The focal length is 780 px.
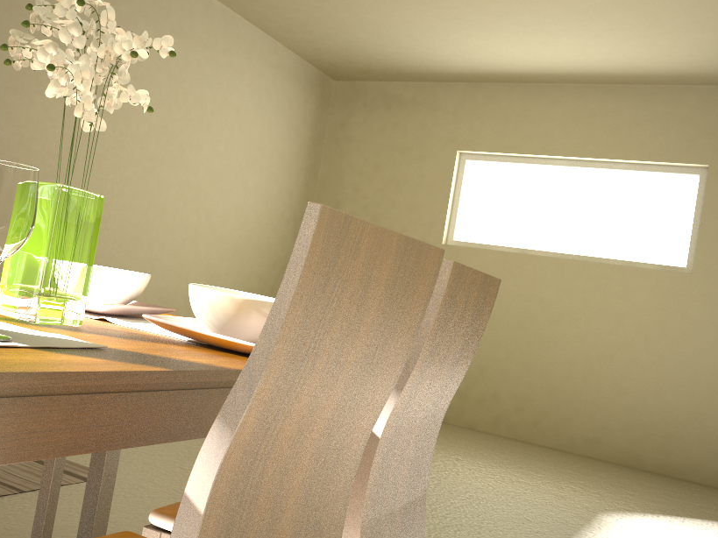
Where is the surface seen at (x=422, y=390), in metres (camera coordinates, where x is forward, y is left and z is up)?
(1.40, -0.11, -0.22)

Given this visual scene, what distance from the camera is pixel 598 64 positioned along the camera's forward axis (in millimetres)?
5995

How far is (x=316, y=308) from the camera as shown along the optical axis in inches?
33.1

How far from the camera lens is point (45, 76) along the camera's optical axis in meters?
4.56

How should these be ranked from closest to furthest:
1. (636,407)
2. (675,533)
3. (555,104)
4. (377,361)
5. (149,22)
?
(377,361) → (675,533) → (149,22) → (636,407) → (555,104)

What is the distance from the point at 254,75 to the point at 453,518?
4.12 metres

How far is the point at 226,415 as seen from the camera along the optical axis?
0.81 meters

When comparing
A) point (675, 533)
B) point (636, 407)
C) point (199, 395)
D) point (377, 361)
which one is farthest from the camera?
point (636, 407)

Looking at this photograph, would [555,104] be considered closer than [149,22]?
No

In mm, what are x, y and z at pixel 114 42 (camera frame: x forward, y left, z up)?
(1371, 437, 405)

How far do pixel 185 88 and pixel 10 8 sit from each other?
155 cm

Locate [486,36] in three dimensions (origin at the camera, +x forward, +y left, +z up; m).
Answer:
(5.76, -0.94, 1.72)

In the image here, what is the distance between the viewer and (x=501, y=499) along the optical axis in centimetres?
418

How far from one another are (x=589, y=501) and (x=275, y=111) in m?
4.05

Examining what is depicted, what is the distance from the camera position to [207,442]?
32.3 inches

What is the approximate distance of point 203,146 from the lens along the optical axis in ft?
19.5

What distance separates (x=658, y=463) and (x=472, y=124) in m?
3.16

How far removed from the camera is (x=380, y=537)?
1.39m

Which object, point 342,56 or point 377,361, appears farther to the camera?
point 342,56

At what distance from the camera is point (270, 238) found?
693 centimetres

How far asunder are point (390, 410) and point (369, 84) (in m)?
6.41

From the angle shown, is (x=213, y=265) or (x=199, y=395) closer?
(x=199, y=395)

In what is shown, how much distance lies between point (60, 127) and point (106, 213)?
677 millimetres
